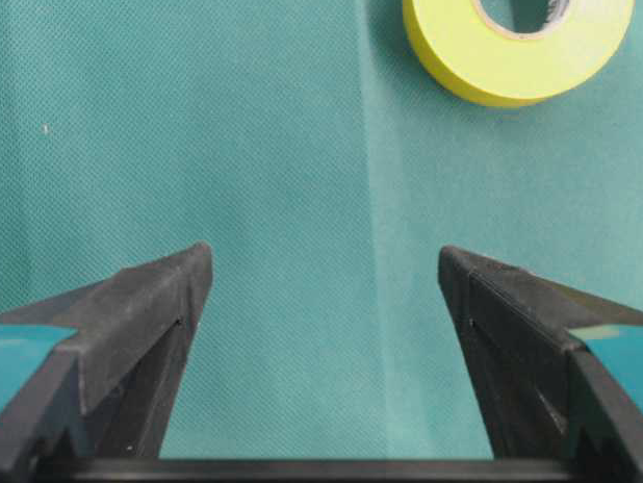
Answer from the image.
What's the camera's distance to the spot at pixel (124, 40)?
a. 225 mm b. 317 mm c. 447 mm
a. 225 mm

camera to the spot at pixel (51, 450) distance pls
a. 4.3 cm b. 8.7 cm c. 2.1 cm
b. 8.7 cm

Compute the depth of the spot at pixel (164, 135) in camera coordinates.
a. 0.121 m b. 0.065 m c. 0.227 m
c. 0.227 m

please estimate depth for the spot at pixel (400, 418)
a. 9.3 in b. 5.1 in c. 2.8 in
a. 9.3 in

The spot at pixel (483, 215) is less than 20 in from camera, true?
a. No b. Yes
b. Yes

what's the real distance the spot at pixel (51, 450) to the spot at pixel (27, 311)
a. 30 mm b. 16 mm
a. 30 mm

